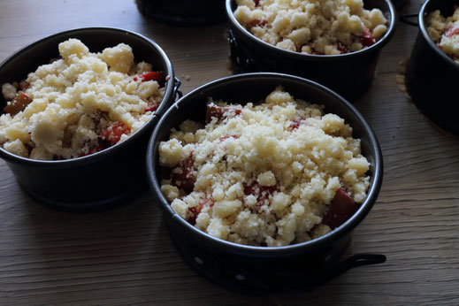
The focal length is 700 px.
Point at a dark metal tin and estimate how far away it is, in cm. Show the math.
Position in the image: (265, 259)
Edge pixels: (232, 77), (288, 286)
Apparent span = √((288 - 232)² + (286 - 77)²) = 216 px
True span ≈ 11.0 cm
Distance from the camera = focal length · true span / apparent span = 700 · 11.0 / 216 = 35.6 cm
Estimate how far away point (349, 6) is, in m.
0.451
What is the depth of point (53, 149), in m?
0.383
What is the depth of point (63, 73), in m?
0.413
